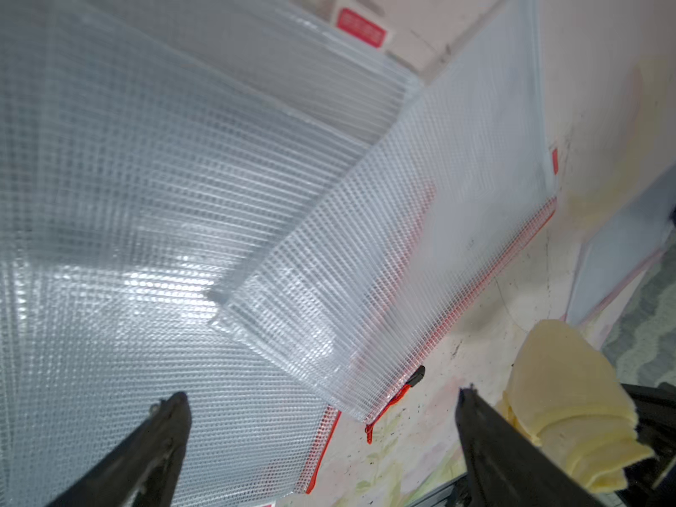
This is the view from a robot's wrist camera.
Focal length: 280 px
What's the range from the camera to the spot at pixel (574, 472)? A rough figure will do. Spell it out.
Seven inches.
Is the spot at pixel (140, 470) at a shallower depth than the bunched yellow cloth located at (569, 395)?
Yes.
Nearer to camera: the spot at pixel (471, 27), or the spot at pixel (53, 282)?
The spot at pixel (53, 282).
